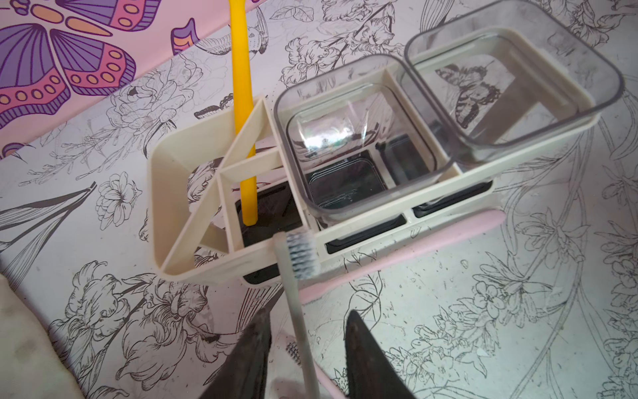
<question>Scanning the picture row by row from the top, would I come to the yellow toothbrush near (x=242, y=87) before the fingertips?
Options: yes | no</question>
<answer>yes</answer>
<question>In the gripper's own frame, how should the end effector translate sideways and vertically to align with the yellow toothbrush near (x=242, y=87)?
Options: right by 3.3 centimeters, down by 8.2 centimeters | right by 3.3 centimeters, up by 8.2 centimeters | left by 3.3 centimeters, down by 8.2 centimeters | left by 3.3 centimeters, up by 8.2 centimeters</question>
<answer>left by 3.3 centimeters, up by 8.2 centimeters</answer>
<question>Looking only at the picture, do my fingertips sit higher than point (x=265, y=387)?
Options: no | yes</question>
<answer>yes</answer>
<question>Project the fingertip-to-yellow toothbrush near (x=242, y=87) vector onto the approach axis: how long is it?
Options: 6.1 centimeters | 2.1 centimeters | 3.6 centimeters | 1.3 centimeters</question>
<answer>6.1 centimeters</answer>
